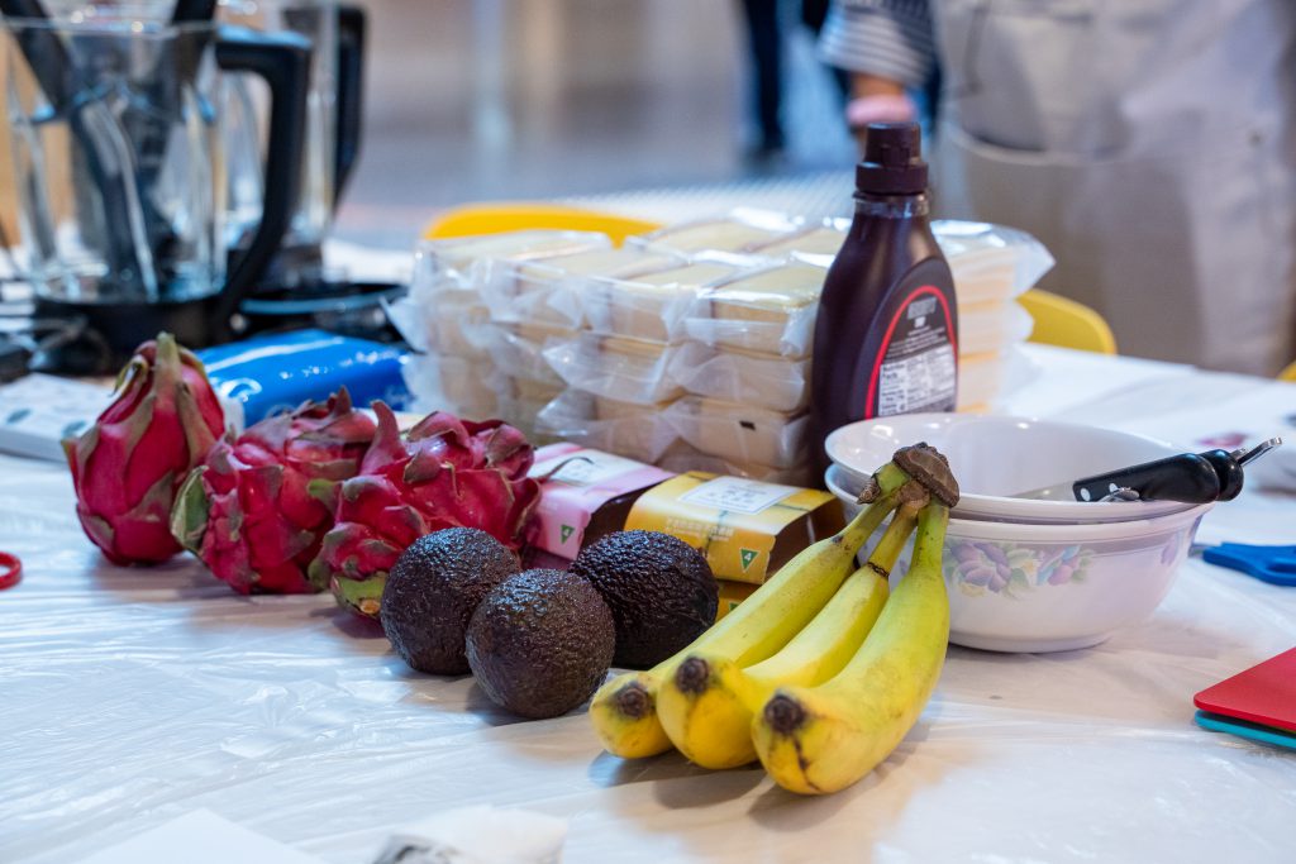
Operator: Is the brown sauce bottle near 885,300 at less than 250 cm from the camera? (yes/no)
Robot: yes
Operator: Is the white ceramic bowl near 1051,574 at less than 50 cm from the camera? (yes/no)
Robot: no
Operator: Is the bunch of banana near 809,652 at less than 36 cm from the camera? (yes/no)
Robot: no
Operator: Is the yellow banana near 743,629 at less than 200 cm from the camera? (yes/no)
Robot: yes
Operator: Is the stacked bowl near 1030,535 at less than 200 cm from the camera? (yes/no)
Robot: yes
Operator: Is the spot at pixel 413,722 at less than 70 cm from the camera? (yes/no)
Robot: no
